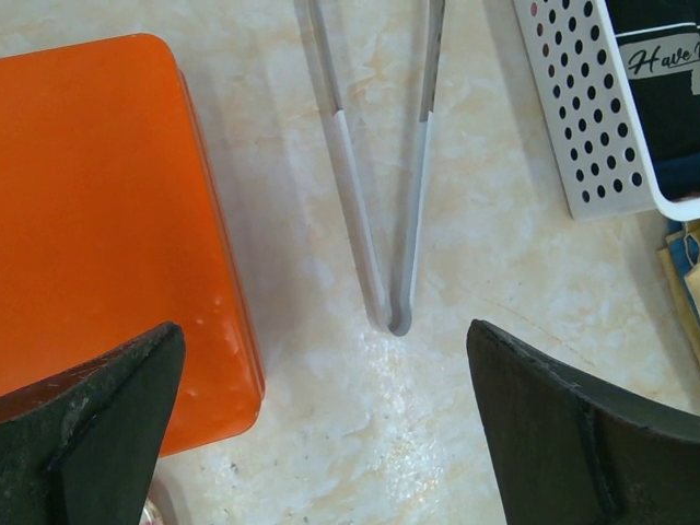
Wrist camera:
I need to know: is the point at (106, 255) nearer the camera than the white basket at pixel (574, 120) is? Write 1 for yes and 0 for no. 1
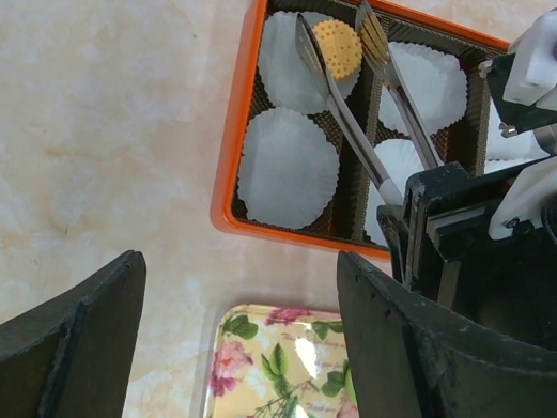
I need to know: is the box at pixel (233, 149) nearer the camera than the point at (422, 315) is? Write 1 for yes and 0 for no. 0
